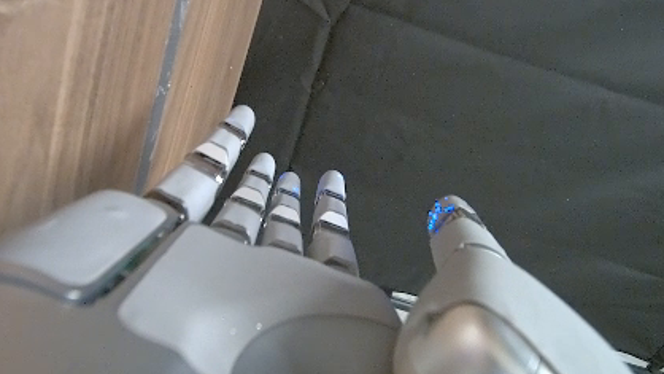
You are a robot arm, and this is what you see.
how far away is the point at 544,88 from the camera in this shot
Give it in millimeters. Roughly 499 mm.
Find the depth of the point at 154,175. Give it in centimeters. Roughly 25.1 cm.
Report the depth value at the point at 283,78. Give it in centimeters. Roughly 47.3 cm.
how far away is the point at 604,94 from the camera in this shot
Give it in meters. Roughly 0.505 m.
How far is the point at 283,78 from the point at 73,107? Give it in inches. Roughly 14.3 in.
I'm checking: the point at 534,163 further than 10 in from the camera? Yes.
